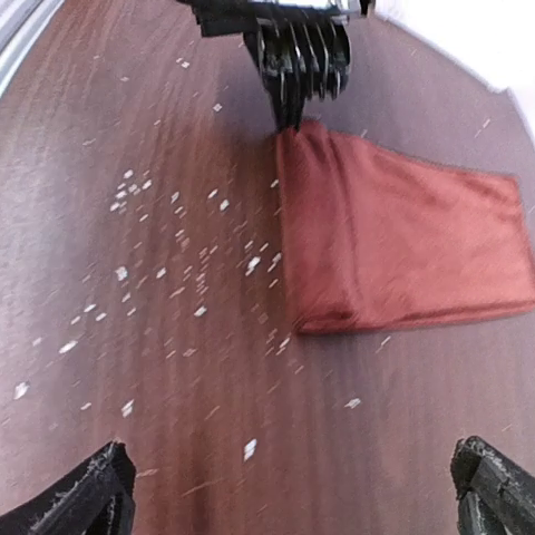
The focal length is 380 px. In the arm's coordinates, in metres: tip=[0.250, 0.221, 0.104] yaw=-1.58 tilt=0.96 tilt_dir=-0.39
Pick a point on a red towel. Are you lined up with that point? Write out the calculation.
Red towel: pixel (398, 240)
Going straight down, the gripper lands at: (206, 452)
Gap right in the picture ≈ 0.126 m
Gap up in the picture ≈ 0.139 m
Picture right, in the arm's axes = (cos(yaw), sin(yaw)) = (cos(-1.58), sin(-1.58)) = (-0.009, -1.000)
Picture up, in the arm's axes = (-sin(yaw), cos(yaw)) = (1.000, -0.009)
Move = gap right * picture right + gap up * picture up = 0.126 * (-0.009, -1.000) + 0.139 * (1.000, -0.009) = (0.138, -0.127) m
Goal = tip + move = (0.250, 0.221) + (0.138, -0.127) = (0.388, 0.094) m
Distance to move = sqrt(0.138^2 + (-0.127)^2) = 0.188 m
Lined up (within 0.02 m)? 0.188 >= 0.02, so no
